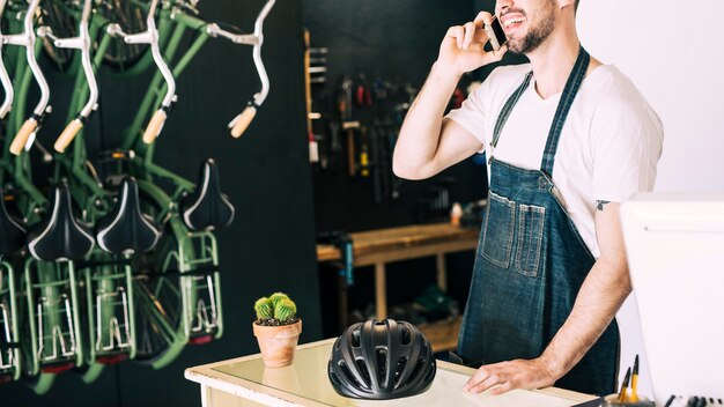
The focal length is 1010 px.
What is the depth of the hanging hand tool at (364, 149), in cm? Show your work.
Edges: (363, 127), (365, 176)
Real size across the view ≈ 37.8 cm
Size in pixels = sqrt((365 - 363)^2 + (176 - 127)^2) = 49 px
Distance = focal length * real size / size in pixels = 1010 * 37.8 / 49 = 779.1 cm
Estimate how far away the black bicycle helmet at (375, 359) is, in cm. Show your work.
Edges: (327, 366), (437, 366)
Real size across the view ≈ 25.5 cm
Size in pixels = 437 - 327 = 110 px
Distance = focal length * real size / size in pixels = 1010 * 25.5 / 110 = 234.1 cm
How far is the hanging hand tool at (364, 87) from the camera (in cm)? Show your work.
Edges: (360, 73), (365, 105)
Real size across the view ≈ 24.7 cm
Size in pixels = sqrt((365 - 360)^2 + (105 - 73)^2) = 32 px
Distance = focal length * real size / size in pixels = 1010 * 24.7 / 32 = 779.6 cm
